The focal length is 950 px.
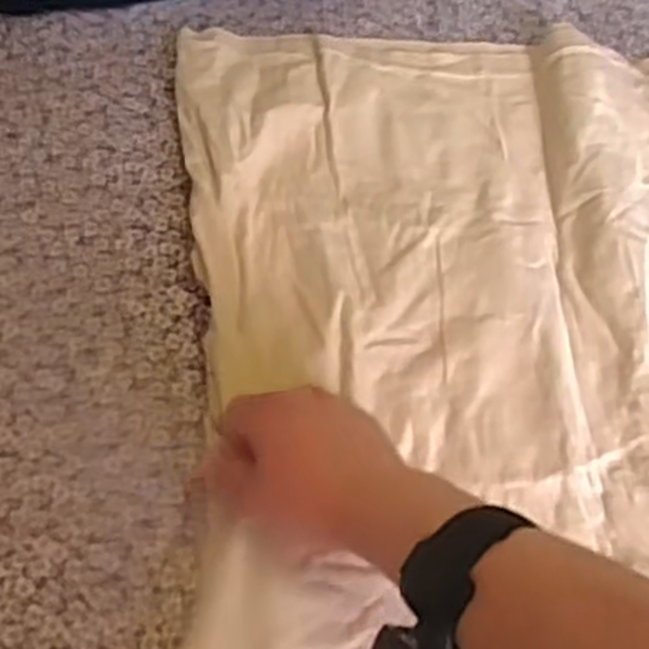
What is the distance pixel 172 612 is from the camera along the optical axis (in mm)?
512

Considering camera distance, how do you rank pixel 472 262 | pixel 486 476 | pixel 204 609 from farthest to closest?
pixel 472 262 → pixel 486 476 → pixel 204 609

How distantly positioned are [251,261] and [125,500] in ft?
0.557

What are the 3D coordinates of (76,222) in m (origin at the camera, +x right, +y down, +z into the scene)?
(-0.162, -0.067, 0.624)

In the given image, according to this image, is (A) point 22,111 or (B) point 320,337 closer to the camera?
(B) point 320,337

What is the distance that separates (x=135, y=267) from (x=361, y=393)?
6.62 inches

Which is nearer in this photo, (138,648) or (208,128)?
(138,648)

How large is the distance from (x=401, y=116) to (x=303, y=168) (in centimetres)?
9.0

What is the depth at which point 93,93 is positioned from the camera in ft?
2.250

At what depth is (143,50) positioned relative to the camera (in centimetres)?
71.9

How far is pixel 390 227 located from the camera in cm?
62.8

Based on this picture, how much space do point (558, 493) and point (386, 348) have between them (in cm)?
13.2

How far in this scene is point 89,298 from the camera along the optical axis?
0.597 meters

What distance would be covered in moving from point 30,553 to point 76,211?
0.729 feet

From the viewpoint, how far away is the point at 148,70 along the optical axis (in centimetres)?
70.5

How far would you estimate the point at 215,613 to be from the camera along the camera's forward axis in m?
0.494

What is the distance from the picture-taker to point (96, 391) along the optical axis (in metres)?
0.565

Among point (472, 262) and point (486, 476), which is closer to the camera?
point (486, 476)

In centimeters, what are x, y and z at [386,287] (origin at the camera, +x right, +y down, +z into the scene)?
(4.0, -2.4, 60.4)

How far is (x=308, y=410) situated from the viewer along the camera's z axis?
1.577ft

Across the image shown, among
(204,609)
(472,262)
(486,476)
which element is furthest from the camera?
(472,262)

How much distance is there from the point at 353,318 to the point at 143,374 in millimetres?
130

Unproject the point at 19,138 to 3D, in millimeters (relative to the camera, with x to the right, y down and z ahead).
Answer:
(-210, -129, 655)
